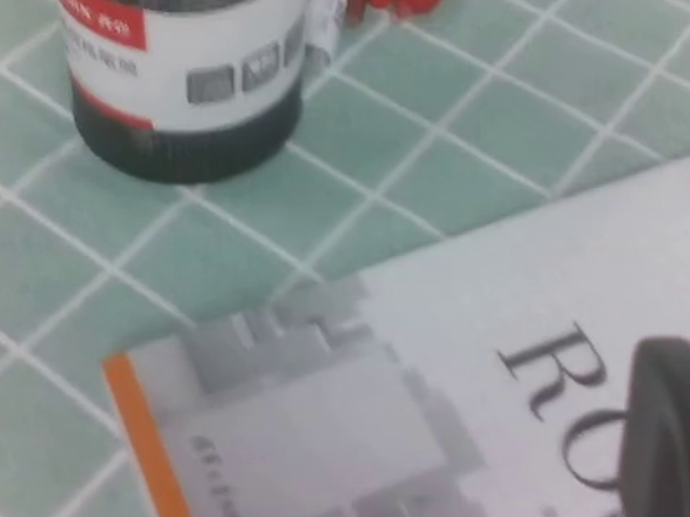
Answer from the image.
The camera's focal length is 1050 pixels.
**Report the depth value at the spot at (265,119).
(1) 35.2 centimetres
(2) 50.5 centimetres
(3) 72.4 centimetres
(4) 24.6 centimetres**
(1)

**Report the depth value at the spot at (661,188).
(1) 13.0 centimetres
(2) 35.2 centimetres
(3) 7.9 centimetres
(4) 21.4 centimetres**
(2)

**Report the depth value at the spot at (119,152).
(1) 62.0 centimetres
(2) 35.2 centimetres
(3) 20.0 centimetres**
(2)

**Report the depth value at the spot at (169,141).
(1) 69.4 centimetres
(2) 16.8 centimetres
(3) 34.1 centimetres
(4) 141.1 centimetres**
(3)

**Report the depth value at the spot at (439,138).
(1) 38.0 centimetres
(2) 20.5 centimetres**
(1)

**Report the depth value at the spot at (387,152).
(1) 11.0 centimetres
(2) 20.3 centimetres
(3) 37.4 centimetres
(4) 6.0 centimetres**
(3)

